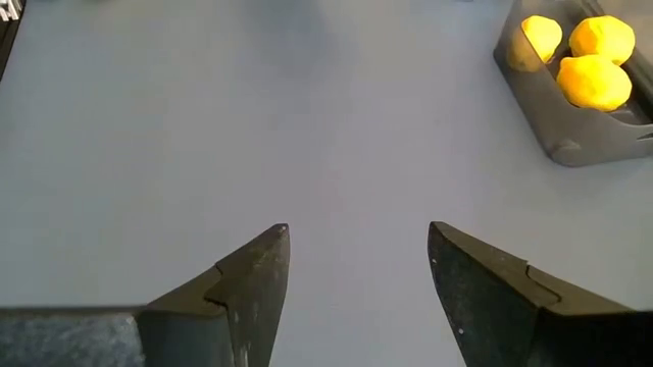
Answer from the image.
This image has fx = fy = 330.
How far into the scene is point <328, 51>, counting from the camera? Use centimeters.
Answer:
40.9 centimeters
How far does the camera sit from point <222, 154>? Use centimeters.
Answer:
34.7 centimeters
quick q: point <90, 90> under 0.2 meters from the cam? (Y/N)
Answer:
N
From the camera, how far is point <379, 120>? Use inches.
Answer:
14.3 inches
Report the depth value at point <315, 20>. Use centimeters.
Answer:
43.3 centimeters
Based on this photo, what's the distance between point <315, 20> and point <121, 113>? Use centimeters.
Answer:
26.3 centimeters
